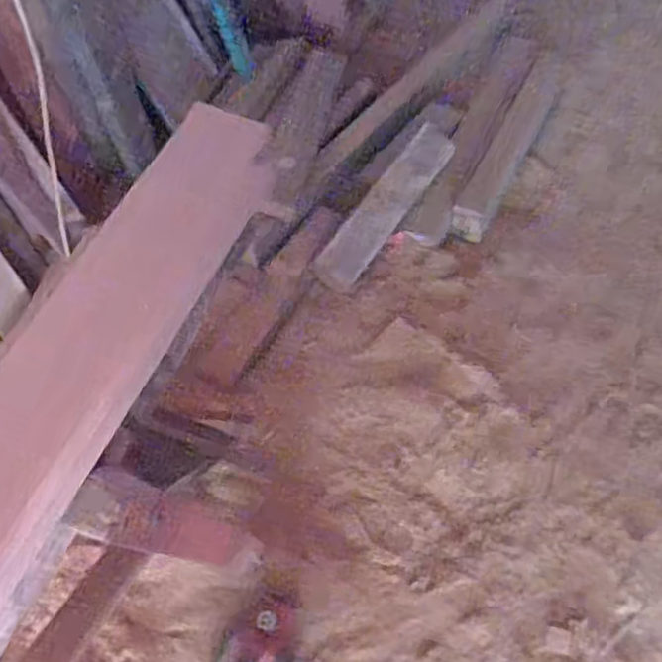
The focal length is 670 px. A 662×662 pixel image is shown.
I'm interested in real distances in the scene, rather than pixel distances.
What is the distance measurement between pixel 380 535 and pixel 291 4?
1353 millimetres

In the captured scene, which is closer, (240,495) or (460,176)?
(240,495)

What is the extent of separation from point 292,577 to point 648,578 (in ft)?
2.23

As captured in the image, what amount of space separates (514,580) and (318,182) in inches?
37.83

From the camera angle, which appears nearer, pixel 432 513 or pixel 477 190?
pixel 432 513

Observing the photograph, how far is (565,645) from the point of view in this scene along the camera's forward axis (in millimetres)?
1213

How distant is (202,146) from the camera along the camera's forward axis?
0.66m

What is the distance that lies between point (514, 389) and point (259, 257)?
641 millimetres

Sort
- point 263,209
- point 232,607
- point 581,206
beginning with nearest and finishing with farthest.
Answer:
point 232,607, point 263,209, point 581,206

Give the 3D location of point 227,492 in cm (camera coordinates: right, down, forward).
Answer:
(-20.7, 32.1, 133.1)

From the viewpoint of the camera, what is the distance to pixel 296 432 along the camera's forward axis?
1397mm

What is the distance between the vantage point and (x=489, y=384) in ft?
4.69

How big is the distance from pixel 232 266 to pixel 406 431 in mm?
533

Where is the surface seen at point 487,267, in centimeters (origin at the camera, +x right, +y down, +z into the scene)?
(36.6, -15.0, 156.2)

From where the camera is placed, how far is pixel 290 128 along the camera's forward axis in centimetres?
159.6

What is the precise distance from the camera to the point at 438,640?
122.8cm

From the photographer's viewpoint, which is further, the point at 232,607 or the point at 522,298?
the point at 522,298

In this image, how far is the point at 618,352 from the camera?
150.6cm

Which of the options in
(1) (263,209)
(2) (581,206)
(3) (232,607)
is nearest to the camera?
(3) (232,607)

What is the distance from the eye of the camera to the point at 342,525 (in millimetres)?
1344

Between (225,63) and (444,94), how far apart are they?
0.56 meters

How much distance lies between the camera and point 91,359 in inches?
23.67

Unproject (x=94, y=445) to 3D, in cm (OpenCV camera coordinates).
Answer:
(-21.8, 10.6, 61.5)
